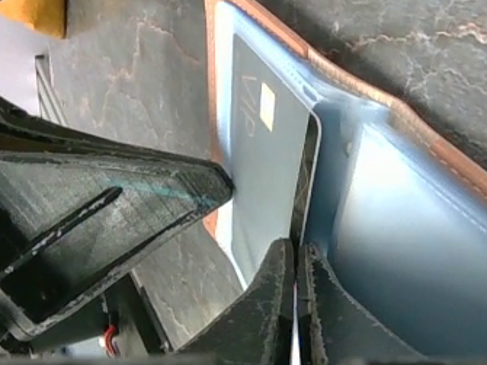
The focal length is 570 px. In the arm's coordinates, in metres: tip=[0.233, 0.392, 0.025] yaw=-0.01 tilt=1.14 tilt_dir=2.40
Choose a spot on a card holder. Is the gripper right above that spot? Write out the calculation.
Card holder: pixel (436, 249)
Spot straight below the gripper: (340, 243)
Error right in the picture ≈ 0.047 m
Error up in the picture ≈ 0.013 m
Picture right, in the arm's axes = (cos(yaw), sin(yaw)) = (cos(-0.01), sin(-0.01)) = (1.000, -0.010)
Picture up, in the arm's axes = (-sin(yaw), cos(yaw)) = (0.010, 1.000)
Move = error right · picture right + error up · picture up = 0.047 · (1.000, -0.010) + 0.013 · (0.010, 1.000) = (0.047, 0.013) m
New position = tip + move = (0.233, 0.392) + (0.047, 0.013) = (0.280, 0.405) m
Length of the move = √(0.047² + 0.013²) = 0.049 m
Lined up (within 0.02 m)? 0.049 ≥ 0.02, so no
